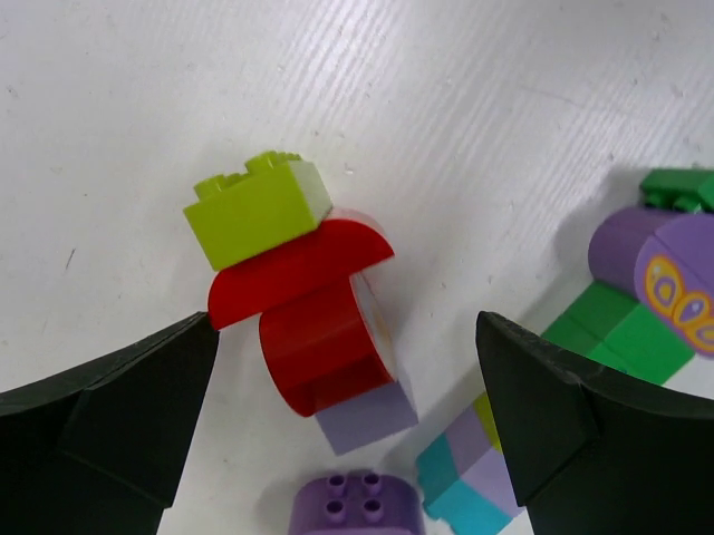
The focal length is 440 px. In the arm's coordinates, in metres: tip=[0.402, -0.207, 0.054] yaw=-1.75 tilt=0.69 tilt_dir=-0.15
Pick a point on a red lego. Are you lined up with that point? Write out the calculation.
Red lego: pixel (326, 344)
Spot straight below the gripper: (343, 321)
Error right in the image ≈ -0.004 m
Error up in the image ≈ -0.001 m
Image right, in the arm's axes = (cos(yaw), sin(yaw)) = (cos(-1.75), sin(-1.75)) = (-0.178, -0.984)
Image up, in the arm's axes = (-sin(yaw), cos(yaw)) = (0.984, -0.178)
Move = error right * image right + error up * image up = -0.004 * (-0.178, -0.984) + (-0.001) * (0.984, -0.178) = (0.000, 0.004) m
New position = tip + move = (0.402, -0.207) + (0.000, 0.004) = (0.402, -0.203) m
Distance to move = sqrt(0.000^2 + 0.004^2) = 0.004 m
Lined up (within 0.02 m)? 0.004 < 0.02, so yes
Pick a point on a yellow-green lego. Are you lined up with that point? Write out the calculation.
Yellow-green lego: pixel (247, 214)
Spot straight below the gripper: (343, 321)
Error right in the image ≈ -0.023 m
Error up in the image ≈ 0.037 m
Image right, in the arm's axes = (cos(yaw), sin(yaw)) = (cos(-1.75), sin(-1.75)) = (-0.178, -0.984)
Image up, in the arm's axes = (-sin(yaw), cos(yaw)) = (0.984, -0.178)
Move = error right * image right + error up * image up = -0.023 * (-0.178, -0.984) + 0.037 * (0.984, -0.178) = (0.041, 0.016) m
New position = tip + move = (0.402, -0.207) + (0.041, 0.016) = (0.443, -0.191) m
Distance to move = sqrt(0.041^2 + 0.016^2) = 0.044 m
Lined up (within 0.02 m)? 0.044 >= 0.02, so no
